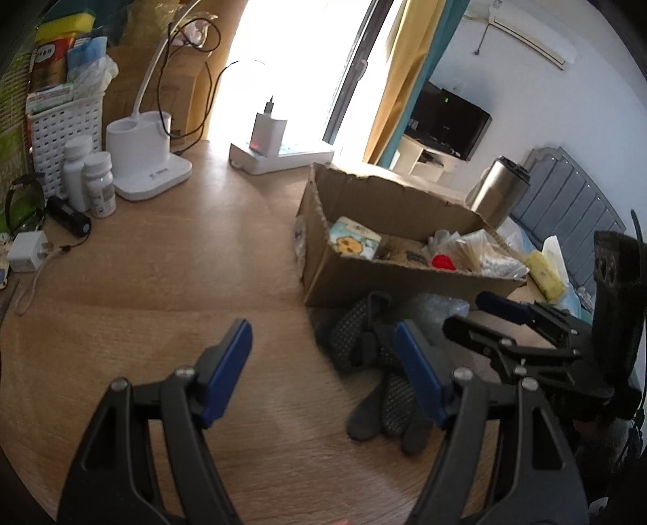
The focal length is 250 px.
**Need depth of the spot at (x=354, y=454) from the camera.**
11.9 cm

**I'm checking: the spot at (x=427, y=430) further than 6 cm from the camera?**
yes

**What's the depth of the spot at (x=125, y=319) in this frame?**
12.8 cm

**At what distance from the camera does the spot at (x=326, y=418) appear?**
13.4 cm

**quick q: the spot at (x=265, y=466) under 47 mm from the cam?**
no

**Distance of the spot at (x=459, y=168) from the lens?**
176.4 cm

